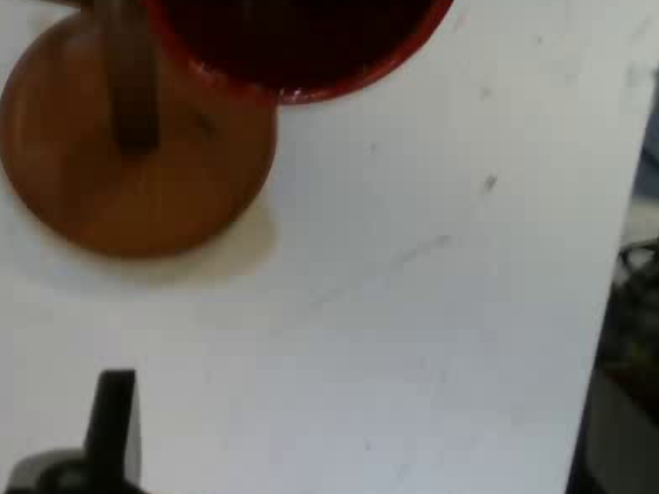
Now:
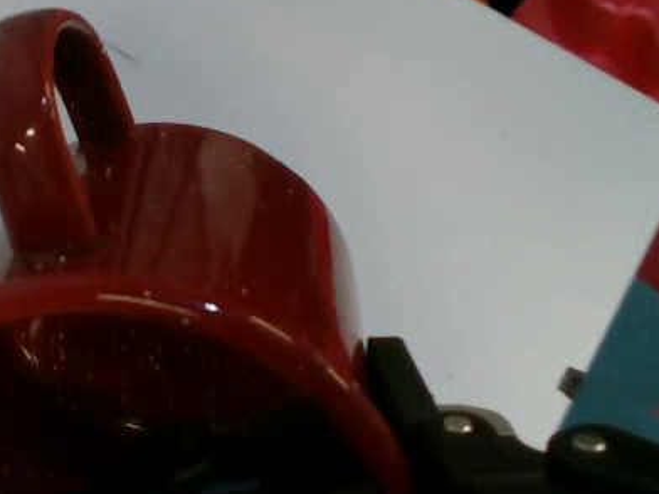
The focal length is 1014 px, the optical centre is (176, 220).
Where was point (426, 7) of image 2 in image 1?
out of view
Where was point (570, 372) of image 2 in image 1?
out of view
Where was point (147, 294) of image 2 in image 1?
out of view
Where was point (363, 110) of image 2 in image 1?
out of view
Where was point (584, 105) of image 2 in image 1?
out of view
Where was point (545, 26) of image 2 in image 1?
out of view
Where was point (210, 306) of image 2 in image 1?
out of view
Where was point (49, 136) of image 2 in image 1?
out of view
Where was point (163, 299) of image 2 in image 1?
out of view
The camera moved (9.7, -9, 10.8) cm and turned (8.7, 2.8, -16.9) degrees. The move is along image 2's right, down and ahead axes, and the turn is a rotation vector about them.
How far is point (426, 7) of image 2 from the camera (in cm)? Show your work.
Same point in image 1: out of view, so can't triangulate
Depth ~ 61.4 cm
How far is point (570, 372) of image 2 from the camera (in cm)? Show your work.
Same point in image 1: out of view, so can't triangulate
Depth ~ 51.3 cm
